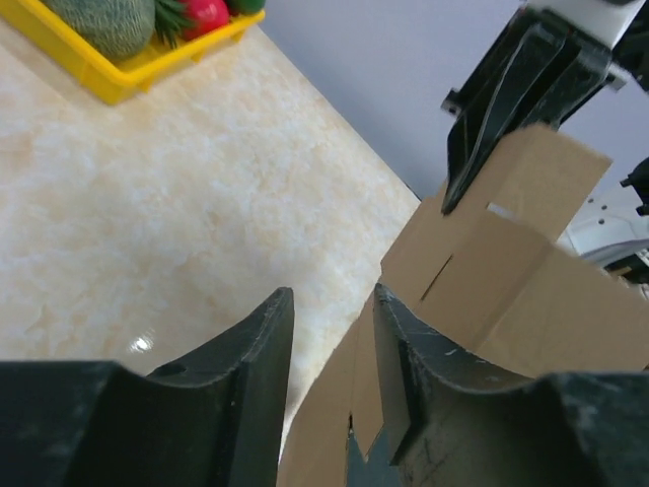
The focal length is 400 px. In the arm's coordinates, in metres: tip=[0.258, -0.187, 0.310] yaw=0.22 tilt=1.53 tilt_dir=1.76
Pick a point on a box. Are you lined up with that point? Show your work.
Box: at (481, 271)
Spot straight below the gripper: (139, 431)
Error right in the image ≈ 0.068 m
Error up in the image ≈ 0.025 m
Image right, in the arm's axes = (cos(yaw), sin(yaw)) = (cos(0.22), sin(0.22)) = (0.976, 0.218)
Image up, in the arm's axes = (-sin(yaw), cos(yaw)) = (-0.218, 0.976)
Move = error right × image right + error up × image up = 0.068 × (0.976, 0.218) + 0.025 × (-0.218, 0.976) = (0.061, 0.039) m
Target = tip + move = (0.258, -0.187) + (0.061, 0.039) = (0.319, -0.148) m
Length of the move = √(0.061² + 0.039²) = 0.072 m
Lined up (within 0.02 m)? 0.072 ≥ 0.02, so no
